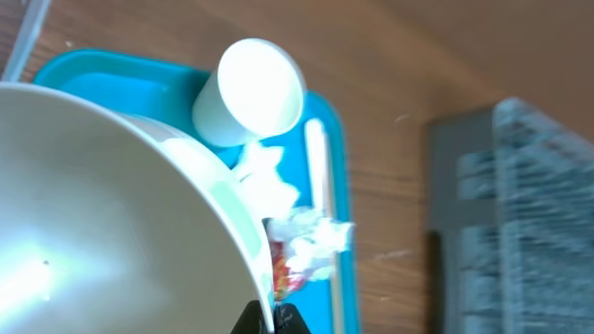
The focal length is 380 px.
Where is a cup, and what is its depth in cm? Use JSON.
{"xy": [249, 105], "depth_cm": 31.3}
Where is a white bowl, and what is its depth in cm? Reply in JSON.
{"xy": [88, 258], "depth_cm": 14.7}
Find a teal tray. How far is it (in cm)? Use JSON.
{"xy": [149, 88], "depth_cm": 32.4}
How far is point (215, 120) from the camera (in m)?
0.307
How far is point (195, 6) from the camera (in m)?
0.363
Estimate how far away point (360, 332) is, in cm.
40.5
